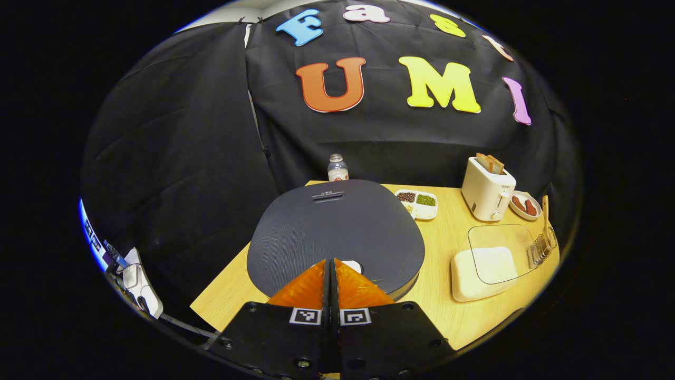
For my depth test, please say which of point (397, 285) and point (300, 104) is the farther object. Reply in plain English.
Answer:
Checking point (397, 285) against point (300, 104), the farther from the camera turns out to be point (300, 104).
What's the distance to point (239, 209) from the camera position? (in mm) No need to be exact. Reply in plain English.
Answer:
In this image, the depth of point (239, 209) is roughly 748 mm.
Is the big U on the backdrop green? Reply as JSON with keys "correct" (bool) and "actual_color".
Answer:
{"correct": false, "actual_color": "orange"}
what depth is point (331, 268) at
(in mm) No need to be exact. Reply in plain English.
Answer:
By my estimate, point (331, 268) is 123 mm from the camera.
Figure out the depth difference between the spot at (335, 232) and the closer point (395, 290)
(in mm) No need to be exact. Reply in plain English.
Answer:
Taking point (395, 290) as the reference, the spot at (335, 232) is farther away by 66 mm.
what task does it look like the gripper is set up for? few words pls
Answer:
Probably preparing food, maybe breakfast
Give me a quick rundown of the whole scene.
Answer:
A fisheye view looks over a two-jaw gripper with orange fingertips at a light wood table against black fabric. On the table are a large dark rounded flat-topped object, a bottle, a white toaster with bread in it, and some small dishes of food. Colorful letters are stuck on the fabric behind.
